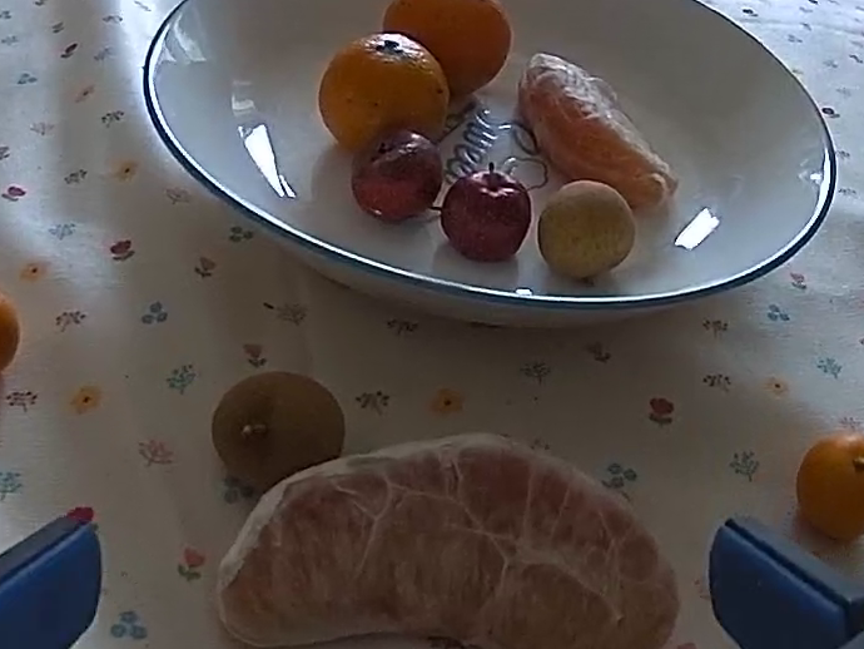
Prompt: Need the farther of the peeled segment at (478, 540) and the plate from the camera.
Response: the plate

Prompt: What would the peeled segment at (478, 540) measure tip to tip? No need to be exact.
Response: 0.09m

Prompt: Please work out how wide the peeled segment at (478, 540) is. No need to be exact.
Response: 0.04m

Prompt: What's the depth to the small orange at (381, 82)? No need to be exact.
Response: 0.27m

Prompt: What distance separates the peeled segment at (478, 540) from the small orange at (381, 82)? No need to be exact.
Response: 0.14m

